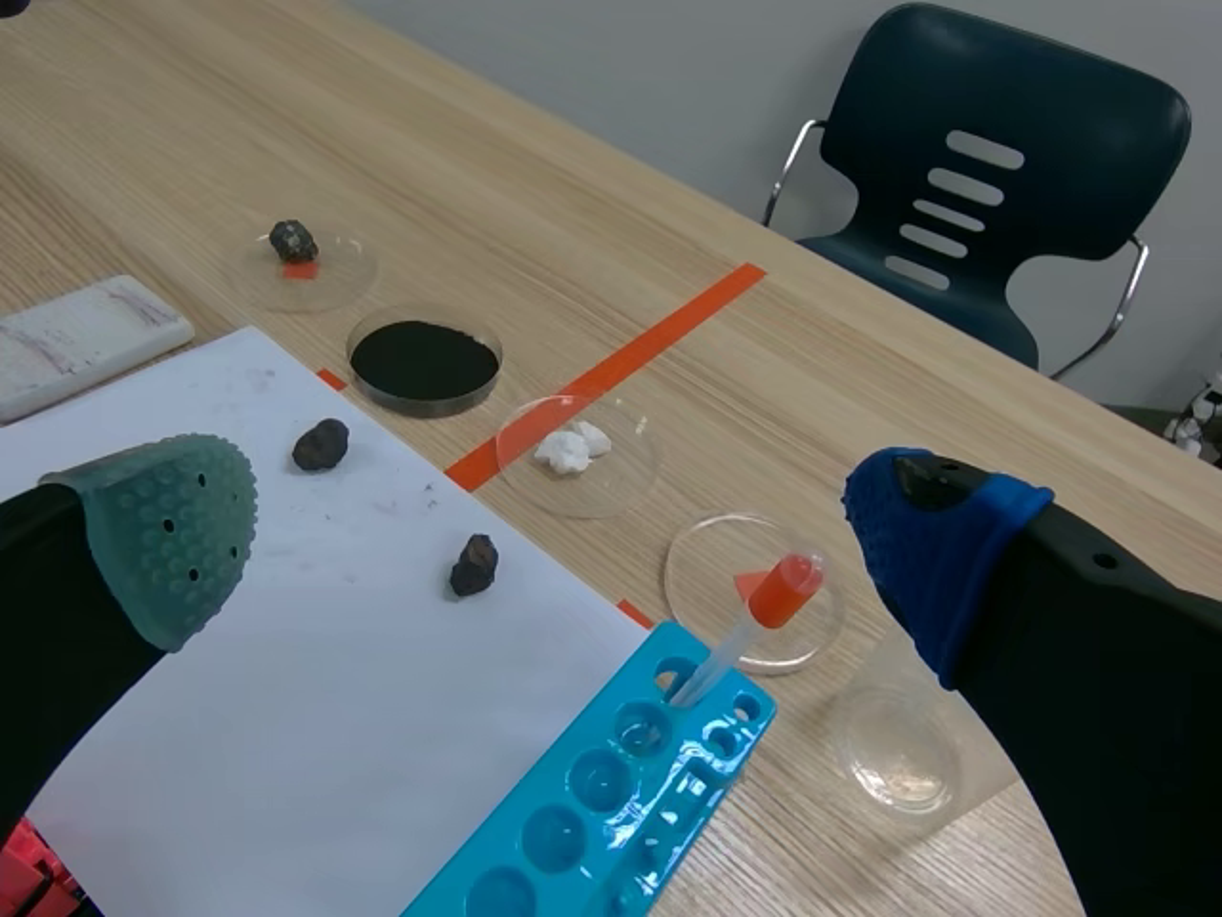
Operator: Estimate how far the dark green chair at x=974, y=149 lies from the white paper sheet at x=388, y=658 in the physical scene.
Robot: 1.113 m
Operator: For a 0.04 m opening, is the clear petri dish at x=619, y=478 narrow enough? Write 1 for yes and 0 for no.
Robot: 0
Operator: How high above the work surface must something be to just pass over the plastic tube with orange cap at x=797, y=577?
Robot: 0.161 m
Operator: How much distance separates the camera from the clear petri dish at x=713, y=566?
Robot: 0.389 m
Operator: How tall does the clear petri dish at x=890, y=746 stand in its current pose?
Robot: 0.065 m
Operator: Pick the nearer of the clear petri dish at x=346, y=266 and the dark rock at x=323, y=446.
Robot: the dark rock
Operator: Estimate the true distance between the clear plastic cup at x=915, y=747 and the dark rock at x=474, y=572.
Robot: 0.198 m
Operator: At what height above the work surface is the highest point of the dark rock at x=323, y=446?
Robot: 0.022 m
